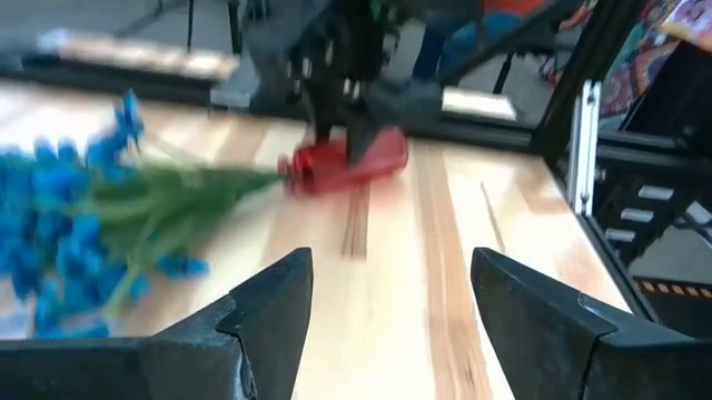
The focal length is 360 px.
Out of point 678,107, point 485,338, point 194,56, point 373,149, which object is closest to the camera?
point 485,338

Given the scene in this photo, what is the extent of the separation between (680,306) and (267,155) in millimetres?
1756

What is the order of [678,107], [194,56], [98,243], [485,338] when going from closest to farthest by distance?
1. [98,243]
2. [485,338]
3. [194,56]
4. [678,107]

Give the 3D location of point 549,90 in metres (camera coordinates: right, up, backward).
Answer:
(1.583, 0.946, -2.988)

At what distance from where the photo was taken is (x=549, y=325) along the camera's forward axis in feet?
0.228

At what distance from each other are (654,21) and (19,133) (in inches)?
117.97

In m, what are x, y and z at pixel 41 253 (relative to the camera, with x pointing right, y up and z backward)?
(-0.220, -0.035, -0.247)

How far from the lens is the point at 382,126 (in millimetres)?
293

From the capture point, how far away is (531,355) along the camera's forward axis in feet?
0.250

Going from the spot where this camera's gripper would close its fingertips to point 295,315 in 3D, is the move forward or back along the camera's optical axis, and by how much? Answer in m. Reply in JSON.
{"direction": "back", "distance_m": 0.023}

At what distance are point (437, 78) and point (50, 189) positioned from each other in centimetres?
38.7

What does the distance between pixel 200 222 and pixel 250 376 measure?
0.866 feet

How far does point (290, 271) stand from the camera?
8.7 centimetres

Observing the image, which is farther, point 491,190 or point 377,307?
point 491,190

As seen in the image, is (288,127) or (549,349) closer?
(549,349)

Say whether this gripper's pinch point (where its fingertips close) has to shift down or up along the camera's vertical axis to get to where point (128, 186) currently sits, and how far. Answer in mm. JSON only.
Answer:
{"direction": "up", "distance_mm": 32}

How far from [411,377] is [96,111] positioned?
1.527 ft

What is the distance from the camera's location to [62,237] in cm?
24.3

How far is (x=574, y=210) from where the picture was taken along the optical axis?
40.7 cm

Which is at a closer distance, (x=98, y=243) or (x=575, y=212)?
(x=98, y=243)

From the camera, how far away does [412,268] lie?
1.027 ft

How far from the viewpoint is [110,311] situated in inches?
9.65

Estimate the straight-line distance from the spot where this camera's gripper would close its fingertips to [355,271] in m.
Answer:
0.197

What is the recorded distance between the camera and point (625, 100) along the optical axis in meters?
2.345

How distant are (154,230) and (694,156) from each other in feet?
2.206

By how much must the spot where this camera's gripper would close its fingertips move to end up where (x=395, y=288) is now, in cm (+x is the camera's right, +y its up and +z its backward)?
(1.9, -5.0, -18.6)

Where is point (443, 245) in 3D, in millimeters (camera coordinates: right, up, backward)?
(79, -39, -341)
